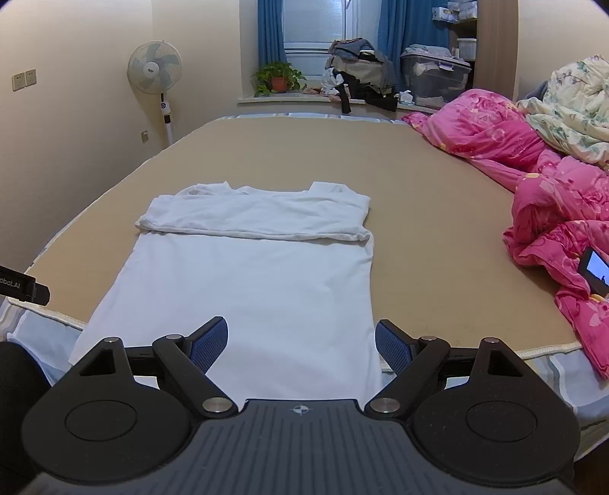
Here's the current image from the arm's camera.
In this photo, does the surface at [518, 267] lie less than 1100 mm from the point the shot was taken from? Yes.
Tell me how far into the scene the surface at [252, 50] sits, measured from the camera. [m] 2.051 m.
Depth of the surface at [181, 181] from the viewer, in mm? 802 mm.
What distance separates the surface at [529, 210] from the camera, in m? 0.445 m.
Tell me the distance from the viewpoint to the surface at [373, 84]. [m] 2.051 m.
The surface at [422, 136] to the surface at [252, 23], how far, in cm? 193.0 cm.
